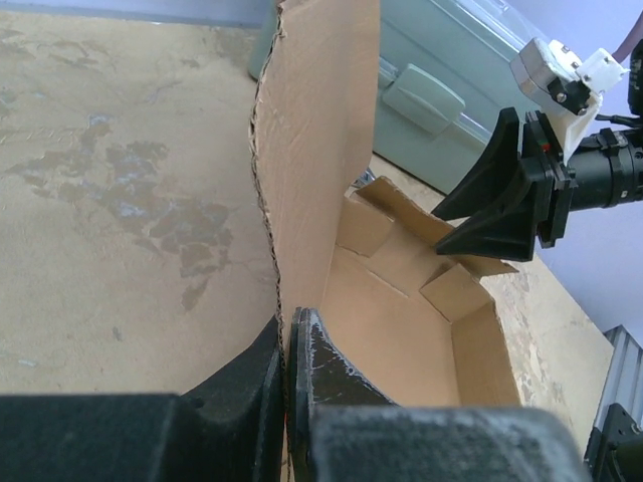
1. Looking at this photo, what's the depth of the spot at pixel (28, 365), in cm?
25.8cm
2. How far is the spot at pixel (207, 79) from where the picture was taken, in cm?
50.6cm
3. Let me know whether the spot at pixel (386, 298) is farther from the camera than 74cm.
nope
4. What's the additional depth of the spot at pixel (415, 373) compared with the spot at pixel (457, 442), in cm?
37.1cm
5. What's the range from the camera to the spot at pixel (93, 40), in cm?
44.2cm
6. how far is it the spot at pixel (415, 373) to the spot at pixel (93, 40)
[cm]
46.4cm
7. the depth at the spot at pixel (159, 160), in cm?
40.0cm
